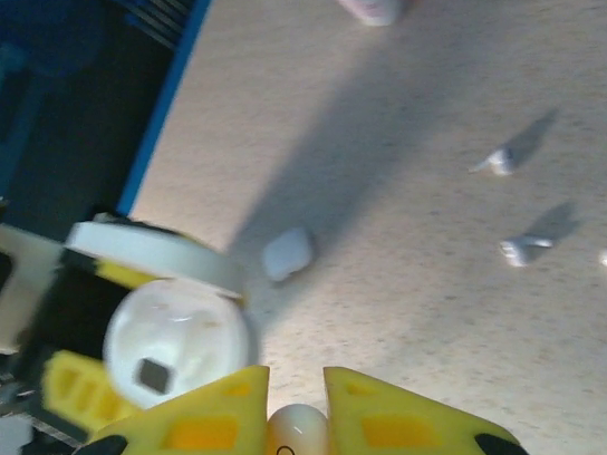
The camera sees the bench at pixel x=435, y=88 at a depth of 42 centimetres.
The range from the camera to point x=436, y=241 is 37 centimetres.
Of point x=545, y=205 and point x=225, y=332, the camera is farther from point x=545, y=205.
